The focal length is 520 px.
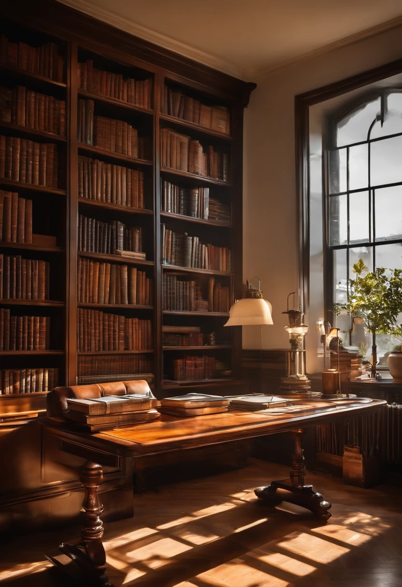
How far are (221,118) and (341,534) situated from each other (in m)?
3.54

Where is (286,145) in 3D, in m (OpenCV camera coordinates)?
(0.77, -1.34, 4.74)

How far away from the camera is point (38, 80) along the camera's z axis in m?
3.63

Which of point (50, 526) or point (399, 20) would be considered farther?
point (399, 20)

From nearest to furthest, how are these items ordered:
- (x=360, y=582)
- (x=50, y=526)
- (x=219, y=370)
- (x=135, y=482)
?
(x=360, y=582), (x=50, y=526), (x=135, y=482), (x=219, y=370)

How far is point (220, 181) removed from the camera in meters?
4.72

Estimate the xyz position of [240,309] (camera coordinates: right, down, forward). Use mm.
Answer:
(247, 100, 3256)

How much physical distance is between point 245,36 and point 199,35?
374 mm

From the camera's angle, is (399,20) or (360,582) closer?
(360,582)

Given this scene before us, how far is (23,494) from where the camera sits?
9.88ft

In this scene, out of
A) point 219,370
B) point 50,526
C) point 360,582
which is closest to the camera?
point 360,582

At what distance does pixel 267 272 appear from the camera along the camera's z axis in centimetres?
482

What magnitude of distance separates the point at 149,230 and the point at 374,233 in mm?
1879

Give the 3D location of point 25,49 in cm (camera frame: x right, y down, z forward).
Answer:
(-119, -165, 355)

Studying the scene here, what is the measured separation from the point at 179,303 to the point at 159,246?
20.3 inches

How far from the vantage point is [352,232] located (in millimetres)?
4570

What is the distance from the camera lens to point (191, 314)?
14.5ft

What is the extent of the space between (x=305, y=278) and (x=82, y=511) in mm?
2737

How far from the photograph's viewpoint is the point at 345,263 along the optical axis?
15.2 feet

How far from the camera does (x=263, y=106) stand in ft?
16.2

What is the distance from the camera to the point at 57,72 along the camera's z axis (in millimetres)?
3723

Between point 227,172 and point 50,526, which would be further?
point 227,172

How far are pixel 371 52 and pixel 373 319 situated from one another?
2168 mm
